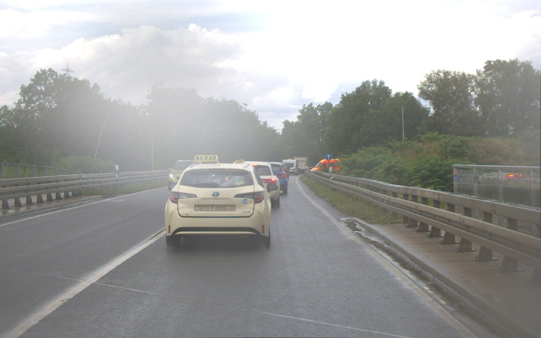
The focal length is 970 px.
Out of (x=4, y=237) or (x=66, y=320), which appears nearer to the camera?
(x=66, y=320)

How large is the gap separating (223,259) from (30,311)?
5479mm

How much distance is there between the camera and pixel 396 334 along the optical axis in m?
8.44

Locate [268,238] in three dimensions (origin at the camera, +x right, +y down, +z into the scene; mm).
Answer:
(-1, 1157, 15389)

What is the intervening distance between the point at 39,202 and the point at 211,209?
15.2m

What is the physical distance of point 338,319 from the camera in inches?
361

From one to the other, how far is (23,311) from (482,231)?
610cm

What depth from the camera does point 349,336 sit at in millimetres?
8146

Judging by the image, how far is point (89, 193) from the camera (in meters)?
36.9

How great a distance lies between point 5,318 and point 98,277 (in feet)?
9.16

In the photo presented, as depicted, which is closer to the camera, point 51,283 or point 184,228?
point 51,283

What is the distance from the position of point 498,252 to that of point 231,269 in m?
3.63

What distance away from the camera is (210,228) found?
15.2 m

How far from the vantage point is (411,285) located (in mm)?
11429

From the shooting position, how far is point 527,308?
9314mm

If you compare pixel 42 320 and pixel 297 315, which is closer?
pixel 42 320

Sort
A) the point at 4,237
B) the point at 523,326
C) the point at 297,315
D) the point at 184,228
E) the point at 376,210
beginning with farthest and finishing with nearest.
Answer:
the point at 376,210 → the point at 4,237 → the point at 184,228 → the point at 297,315 → the point at 523,326

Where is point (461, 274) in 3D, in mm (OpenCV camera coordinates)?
(2404, 1353, 12044)

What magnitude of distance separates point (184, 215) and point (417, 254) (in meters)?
3.66

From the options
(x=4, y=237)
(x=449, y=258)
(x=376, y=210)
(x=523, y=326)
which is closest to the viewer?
(x=523, y=326)

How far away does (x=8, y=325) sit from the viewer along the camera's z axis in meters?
8.58

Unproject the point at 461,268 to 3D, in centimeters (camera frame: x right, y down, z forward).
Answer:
(253, 133, 1266)

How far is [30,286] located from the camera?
36.9 ft
